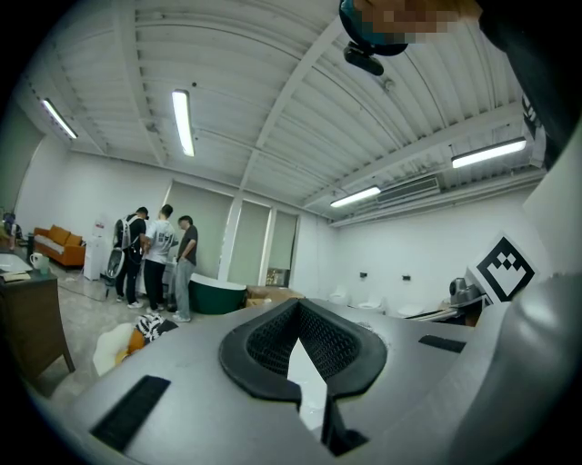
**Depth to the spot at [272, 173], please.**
259 cm.

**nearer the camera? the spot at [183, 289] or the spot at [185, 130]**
I'd say the spot at [185, 130].

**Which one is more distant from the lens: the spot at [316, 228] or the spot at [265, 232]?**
The spot at [316, 228], it's more distant.

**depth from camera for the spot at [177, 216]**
That's 246 cm.

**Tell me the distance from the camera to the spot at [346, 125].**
137 cm.

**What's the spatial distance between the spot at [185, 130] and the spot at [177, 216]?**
196 cm or so.

